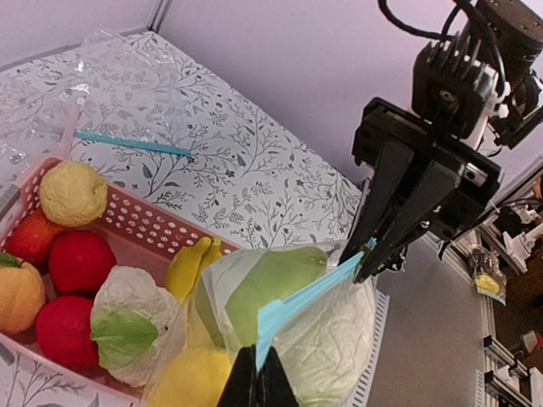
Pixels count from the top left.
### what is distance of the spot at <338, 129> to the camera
Roughly 799 mm from the viewpoint.

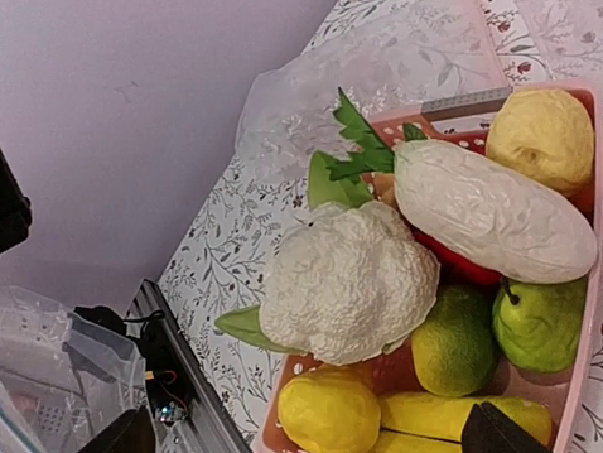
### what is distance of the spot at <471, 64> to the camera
Roughly 416 mm from the viewpoint.

